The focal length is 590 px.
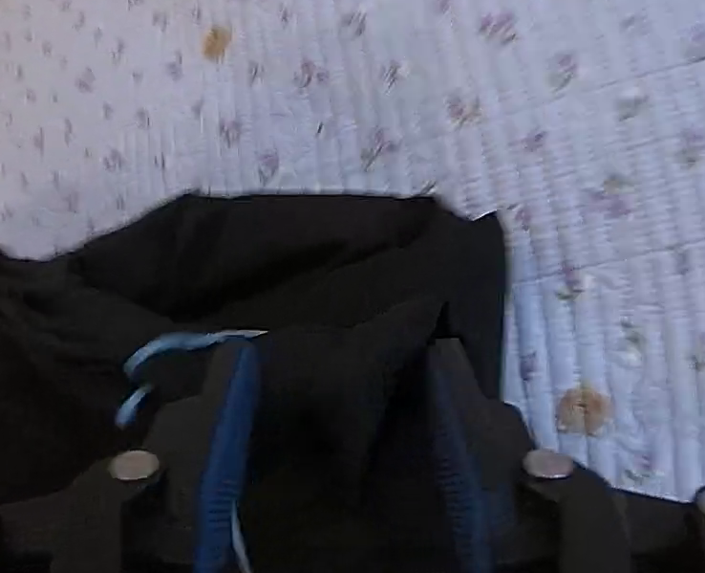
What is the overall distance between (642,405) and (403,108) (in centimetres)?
15.2

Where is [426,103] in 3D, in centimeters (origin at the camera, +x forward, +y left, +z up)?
(23.1, -3.1, 7.4)

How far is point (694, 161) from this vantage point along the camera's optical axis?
18.2 centimetres

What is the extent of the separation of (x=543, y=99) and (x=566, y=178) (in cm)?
3.2

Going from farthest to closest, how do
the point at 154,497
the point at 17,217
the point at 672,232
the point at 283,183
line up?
the point at 17,217, the point at 283,183, the point at 672,232, the point at 154,497

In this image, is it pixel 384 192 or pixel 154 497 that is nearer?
pixel 154 497

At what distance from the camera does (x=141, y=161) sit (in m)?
0.306

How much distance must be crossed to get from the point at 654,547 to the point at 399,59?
0.215 m

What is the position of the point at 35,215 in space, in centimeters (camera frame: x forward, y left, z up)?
(34.7, 20.9, 4.1)

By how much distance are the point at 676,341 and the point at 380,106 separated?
0.153 metres

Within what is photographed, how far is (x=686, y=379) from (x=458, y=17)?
17.0 centimetres

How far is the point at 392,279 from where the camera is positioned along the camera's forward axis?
0.220 metres

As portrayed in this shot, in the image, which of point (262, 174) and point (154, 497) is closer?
point (154, 497)

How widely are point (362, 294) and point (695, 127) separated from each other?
0.456 ft

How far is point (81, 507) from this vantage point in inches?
2.80

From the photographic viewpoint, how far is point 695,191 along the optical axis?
183mm

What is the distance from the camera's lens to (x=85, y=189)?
0.327 meters

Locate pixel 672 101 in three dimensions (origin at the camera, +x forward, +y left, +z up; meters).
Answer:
(0.183, -0.117, 0.063)

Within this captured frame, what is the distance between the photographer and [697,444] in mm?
186

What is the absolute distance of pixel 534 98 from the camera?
0.209 metres

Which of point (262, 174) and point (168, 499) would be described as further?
point (262, 174)

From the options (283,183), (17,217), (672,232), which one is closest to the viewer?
(672,232)

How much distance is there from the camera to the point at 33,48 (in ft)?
1.200
